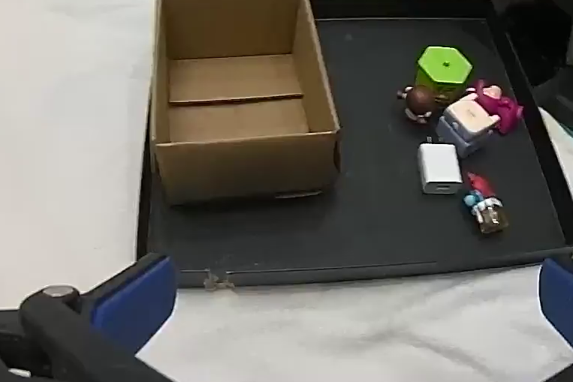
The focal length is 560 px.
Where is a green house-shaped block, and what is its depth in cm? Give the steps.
Location: (442, 70)
Endpoints: (421, 55), (465, 86)
Size in pixels = sqrt((465 - 421)^2 + (86 - 55)^2) = 54 px
True size ≈ 5.6 cm
Depth = focal length * true size / size in pixels = 560 * 5.6 / 54 = 58.1 cm
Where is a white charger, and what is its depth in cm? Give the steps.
Location: (438, 157)
Endpoints: (440, 143), (440, 193)
Size in pixels = 193 - 143 = 50 px
True size ≈ 5.0 cm
Depth = focal length * true size / size in pixels = 560 * 5.0 / 50 = 56.0 cm
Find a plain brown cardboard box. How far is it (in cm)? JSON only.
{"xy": [242, 114], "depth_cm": 54.8}
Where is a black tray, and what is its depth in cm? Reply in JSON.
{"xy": [375, 226], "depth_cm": 50.2}
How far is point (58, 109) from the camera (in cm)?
53.7
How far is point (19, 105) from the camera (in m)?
0.533
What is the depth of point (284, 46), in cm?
59.9
